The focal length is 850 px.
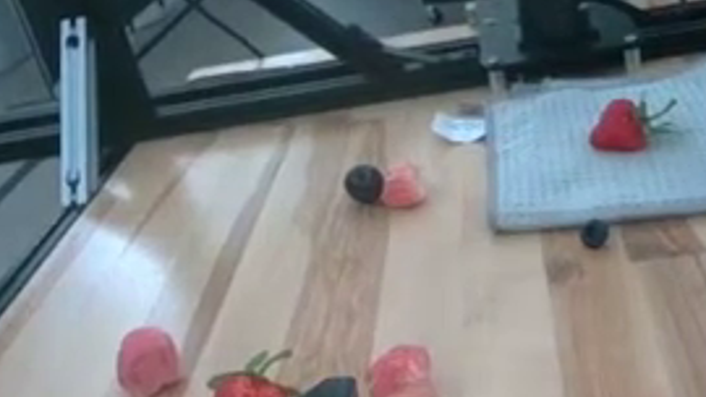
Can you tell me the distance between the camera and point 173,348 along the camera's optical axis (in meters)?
0.419

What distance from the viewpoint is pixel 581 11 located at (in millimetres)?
663

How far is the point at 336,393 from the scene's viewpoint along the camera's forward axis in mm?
99

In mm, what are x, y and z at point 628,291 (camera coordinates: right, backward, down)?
(134, -399, 45)

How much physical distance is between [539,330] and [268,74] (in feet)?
1.445

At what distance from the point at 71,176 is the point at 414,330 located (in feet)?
1.138

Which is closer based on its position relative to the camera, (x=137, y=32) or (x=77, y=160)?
(x=77, y=160)

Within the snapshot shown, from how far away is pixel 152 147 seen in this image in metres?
0.721

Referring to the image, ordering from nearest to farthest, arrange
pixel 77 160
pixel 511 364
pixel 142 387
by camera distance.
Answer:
pixel 511 364, pixel 142 387, pixel 77 160

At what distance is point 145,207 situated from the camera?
62.1cm

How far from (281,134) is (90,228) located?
0.163m

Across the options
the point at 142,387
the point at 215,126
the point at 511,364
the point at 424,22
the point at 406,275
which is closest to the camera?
the point at 511,364

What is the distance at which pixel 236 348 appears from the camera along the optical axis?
43.7 centimetres

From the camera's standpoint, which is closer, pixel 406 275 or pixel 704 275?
pixel 704 275

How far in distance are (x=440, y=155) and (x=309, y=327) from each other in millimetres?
195

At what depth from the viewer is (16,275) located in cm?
56.7

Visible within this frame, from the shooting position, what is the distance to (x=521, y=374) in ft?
1.195

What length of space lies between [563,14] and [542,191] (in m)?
0.227

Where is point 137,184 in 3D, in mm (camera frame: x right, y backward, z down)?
(-158, -660, -9)

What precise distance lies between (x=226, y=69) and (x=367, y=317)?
0.446m

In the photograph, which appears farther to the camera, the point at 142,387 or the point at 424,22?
the point at 424,22

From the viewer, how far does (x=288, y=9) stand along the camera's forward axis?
679 mm

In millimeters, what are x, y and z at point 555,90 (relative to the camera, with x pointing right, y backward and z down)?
(149, -619, -79)
